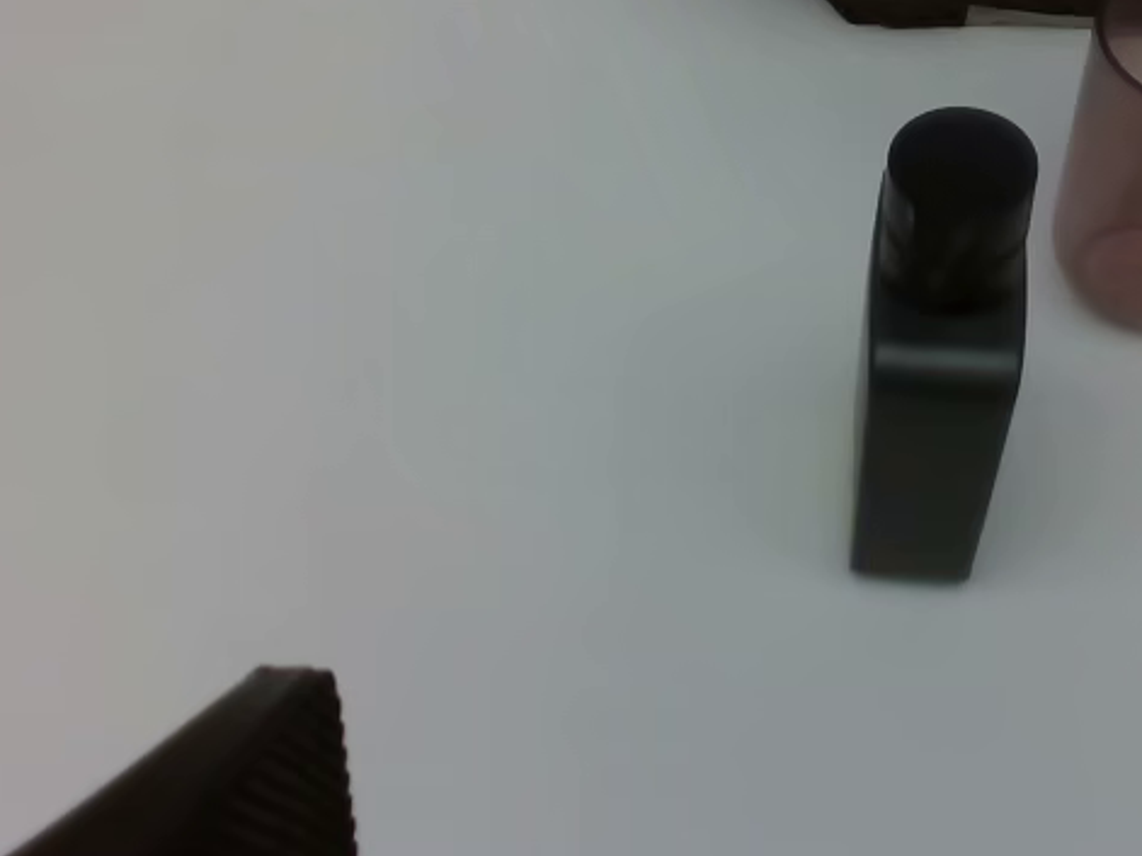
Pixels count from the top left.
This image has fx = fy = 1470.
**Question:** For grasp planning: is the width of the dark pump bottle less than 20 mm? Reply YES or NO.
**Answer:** NO

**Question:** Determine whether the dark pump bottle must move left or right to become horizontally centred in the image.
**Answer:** left

